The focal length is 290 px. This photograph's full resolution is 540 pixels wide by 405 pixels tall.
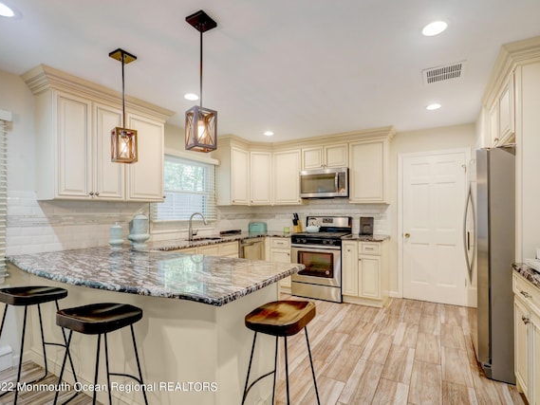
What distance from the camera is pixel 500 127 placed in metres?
2.41

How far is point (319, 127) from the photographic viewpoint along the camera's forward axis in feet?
13.3

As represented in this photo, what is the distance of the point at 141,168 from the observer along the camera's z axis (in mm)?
3200

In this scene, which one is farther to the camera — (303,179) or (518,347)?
(303,179)

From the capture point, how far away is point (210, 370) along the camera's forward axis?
1.49 meters

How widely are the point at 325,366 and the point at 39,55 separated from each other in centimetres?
331

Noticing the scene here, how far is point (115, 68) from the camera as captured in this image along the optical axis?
2.44 meters

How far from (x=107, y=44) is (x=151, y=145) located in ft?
4.30

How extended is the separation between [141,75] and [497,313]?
11.2 ft

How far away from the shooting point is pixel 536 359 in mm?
1607

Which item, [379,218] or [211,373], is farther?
[379,218]

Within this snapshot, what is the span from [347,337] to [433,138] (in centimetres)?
296

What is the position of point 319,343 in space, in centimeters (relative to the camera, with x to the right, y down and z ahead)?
(49, 138, 282)

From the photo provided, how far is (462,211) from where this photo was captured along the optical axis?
3812 mm

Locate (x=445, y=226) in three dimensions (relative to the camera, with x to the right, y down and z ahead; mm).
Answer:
(2423, 326, 3904)

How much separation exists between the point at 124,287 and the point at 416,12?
224 cm

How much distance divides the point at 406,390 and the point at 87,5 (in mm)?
3226

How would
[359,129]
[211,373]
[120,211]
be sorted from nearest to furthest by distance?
[211,373] < [120,211] < [359,129]

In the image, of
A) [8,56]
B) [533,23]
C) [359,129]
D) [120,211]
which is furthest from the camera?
[359,129]

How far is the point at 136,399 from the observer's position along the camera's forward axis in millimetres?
1804

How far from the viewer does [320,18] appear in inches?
69.5

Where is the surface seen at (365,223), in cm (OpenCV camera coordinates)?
(147, 32, 437)

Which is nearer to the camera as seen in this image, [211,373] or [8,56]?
[211,373]
